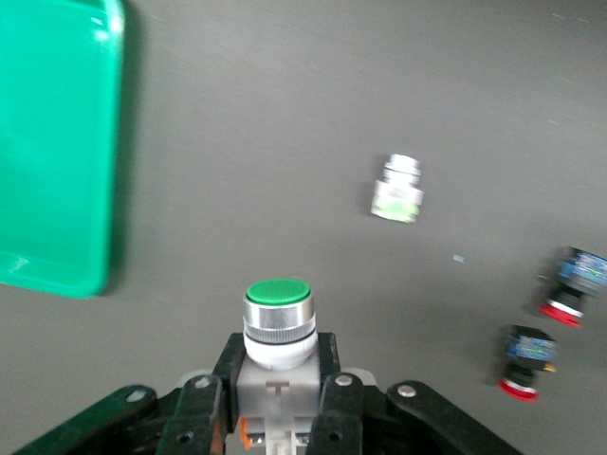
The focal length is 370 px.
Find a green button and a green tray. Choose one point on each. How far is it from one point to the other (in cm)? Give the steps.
Green button: at (277, 291), depth ≈ 14.1 cm
Green tray: at (60, 45), depth ≈ 37.1 cm
Offset in the image plane ≈ 32.1 cm
Depth offset = 37.1 - 14.1 = 23.0 cm
Straight-line distance = √(offset in the image plane² + depth offset²) = √(32.1² + 23.0²) = 39.5 cm
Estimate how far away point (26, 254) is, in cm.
43.0
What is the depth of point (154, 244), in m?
0.420
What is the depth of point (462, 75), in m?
0.357
